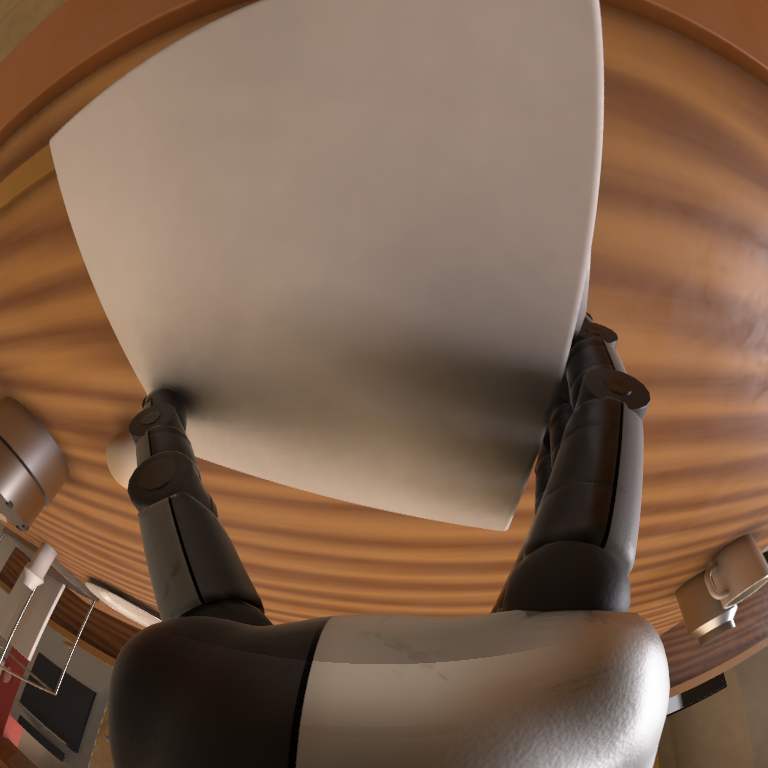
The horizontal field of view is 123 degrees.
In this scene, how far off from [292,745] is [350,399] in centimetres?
8.4

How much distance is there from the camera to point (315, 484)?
13.6 centimetres

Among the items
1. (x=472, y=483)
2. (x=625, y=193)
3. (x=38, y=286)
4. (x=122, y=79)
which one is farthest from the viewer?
(x=38, y=286)

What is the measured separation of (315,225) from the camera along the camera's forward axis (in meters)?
0.068

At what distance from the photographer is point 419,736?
0.061 ft

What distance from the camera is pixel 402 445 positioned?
0.104 m

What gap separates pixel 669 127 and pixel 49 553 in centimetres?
123.4

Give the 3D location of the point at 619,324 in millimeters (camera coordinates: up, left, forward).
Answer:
(34, -135, 172)

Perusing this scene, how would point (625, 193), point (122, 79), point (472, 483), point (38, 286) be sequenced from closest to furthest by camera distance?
1. point (122, 79)
2. point (472, 483)
3. point (625, 193)
4. point (38, 286)

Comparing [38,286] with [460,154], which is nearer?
[460,154]

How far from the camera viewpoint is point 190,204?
7.1 centimetres

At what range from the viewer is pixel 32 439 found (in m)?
0.256

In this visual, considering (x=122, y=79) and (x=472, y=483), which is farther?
(x=472, y=483)

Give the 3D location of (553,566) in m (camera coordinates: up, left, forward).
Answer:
(-0.024, -0.022, 0.038)

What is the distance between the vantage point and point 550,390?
3.01 inches

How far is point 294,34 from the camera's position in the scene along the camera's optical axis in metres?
0.041

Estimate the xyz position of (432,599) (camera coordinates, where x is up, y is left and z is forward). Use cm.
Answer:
(-26.0, -5.9, 37.4)

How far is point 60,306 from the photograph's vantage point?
7.47 inches

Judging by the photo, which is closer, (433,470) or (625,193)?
(433,470)

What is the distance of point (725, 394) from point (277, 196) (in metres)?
0.319

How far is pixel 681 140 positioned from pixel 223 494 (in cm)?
41.4

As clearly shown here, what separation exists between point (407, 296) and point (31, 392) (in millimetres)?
418

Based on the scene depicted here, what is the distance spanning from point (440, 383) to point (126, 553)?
614 millimetres
